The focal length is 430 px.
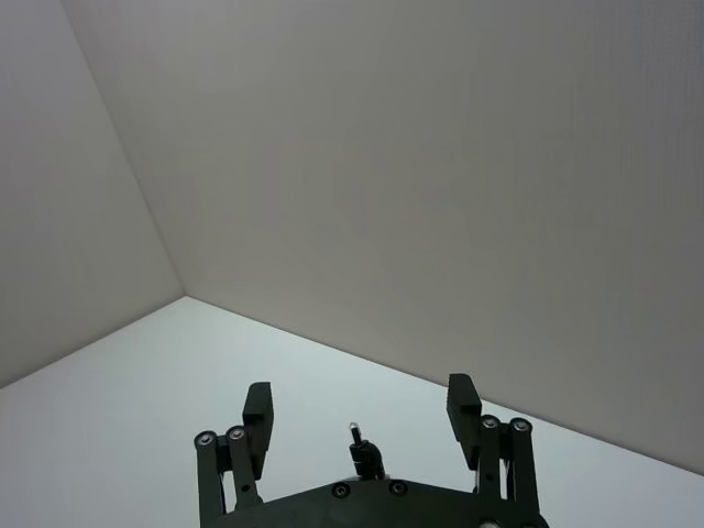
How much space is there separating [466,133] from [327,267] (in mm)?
258

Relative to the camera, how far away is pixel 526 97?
313mm

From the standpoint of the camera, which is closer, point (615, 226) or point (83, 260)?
point (615, 226)

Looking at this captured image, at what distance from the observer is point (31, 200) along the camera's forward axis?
67.7 cm

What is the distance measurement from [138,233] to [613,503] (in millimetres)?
806

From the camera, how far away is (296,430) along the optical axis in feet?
1.647

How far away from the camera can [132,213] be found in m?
0.791

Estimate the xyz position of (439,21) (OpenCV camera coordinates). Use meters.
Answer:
(0.065, -0.184, 0.326)

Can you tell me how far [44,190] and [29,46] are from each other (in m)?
0.213

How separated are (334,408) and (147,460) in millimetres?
220

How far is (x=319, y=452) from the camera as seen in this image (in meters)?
0.467

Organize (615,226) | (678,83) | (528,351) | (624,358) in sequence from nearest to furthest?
1. (678,83)
2. (615,226)
3. (624,358)
4. (528,351)

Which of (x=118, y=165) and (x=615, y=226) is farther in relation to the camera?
(x=118, y=165)

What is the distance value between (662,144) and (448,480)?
1.085 ft

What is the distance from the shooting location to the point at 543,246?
360mm

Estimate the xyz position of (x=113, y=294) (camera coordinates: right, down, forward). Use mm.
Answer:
(-443, 56, 791)

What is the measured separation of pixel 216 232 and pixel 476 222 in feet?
1.471

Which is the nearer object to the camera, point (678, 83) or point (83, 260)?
point (678, 83)

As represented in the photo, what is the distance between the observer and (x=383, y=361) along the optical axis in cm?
56.2

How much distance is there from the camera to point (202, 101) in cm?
56.7

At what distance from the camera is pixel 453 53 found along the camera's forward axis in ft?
1.084

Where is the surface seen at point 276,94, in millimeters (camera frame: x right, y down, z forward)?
(-85, -187, 473)

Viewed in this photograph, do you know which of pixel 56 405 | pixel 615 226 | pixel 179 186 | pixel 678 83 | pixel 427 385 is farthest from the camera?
pixel 179 186
